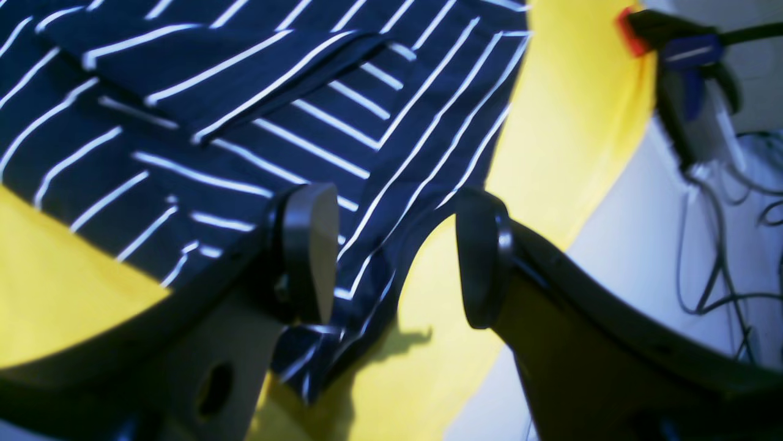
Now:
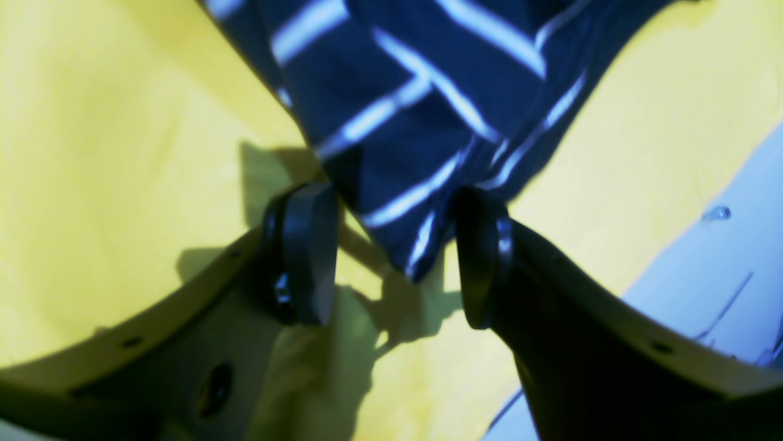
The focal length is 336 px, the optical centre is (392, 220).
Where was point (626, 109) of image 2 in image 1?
[427, 282]
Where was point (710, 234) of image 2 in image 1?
hidden
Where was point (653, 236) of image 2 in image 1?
[490, 348]
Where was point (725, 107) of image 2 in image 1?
hidden
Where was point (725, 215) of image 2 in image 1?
hidden
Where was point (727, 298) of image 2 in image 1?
hidden
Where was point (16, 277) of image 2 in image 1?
out of view
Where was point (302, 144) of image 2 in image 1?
hidden
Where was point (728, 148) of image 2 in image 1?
hidden
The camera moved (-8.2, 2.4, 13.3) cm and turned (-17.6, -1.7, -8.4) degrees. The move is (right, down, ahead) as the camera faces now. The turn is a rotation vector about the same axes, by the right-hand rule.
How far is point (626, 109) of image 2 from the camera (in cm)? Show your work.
In image 1: (427, 282)
Lens distortion: small
Without the rotation = (427, 282) rotated by (17.6, 1.7, 8.4) degrees = (435, 183)
Parallax in x = 435 - 626 = -191 px
Pixels from centre = 435 - 392 = 43 px
Depth = (focal length · move right - pixels from centre · move ahead) / parallax = (336 · (-8.2) - 43 · 13.3) / (-191) = (-2755.2 - 571.9) / (-191) = -3327.1 / (-191) = 17.4 cm
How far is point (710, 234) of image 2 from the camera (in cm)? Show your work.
In image 1: hidden, so can't triangulate
Depth by eye ≈ 25.9 cm
